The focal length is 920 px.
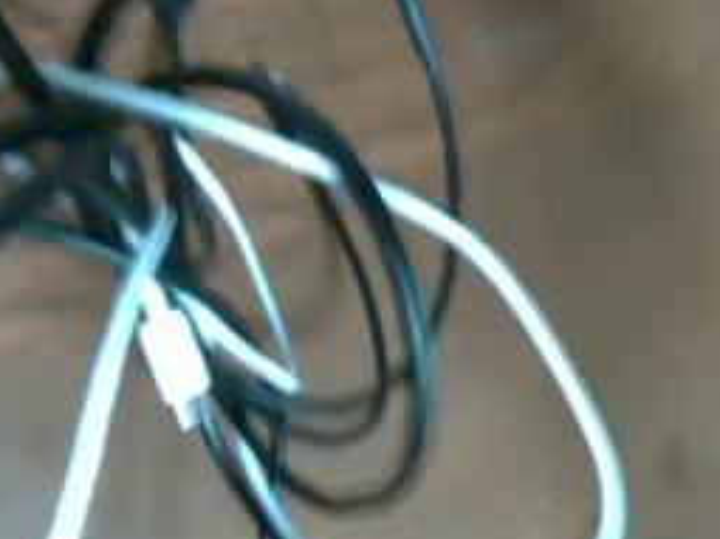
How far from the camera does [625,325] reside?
464mm

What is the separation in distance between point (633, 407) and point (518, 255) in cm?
11.7

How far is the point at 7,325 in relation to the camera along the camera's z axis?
27.7 centimetres

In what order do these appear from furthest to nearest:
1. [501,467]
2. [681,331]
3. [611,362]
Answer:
[681,331]
[611,362]
[501,467]

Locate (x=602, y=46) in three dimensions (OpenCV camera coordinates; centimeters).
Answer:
(12.5, -11.4, 46.8)

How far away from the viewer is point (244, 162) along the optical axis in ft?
1.087

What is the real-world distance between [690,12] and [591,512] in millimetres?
294

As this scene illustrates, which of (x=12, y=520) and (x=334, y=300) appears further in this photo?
(x=334, y=300)

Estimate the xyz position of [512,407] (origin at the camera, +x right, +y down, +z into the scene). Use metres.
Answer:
(0.069, 0.063, 0.407)

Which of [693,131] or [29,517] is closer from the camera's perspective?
[29,517]

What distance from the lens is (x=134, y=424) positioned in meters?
0.297

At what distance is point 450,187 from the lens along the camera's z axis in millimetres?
393

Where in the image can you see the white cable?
(176, 365)

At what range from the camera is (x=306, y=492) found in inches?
13.19

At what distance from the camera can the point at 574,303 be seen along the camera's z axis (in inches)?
17.33

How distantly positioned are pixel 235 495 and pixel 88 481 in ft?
0.175

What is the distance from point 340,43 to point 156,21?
0.075m

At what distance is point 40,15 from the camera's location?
29.2cm
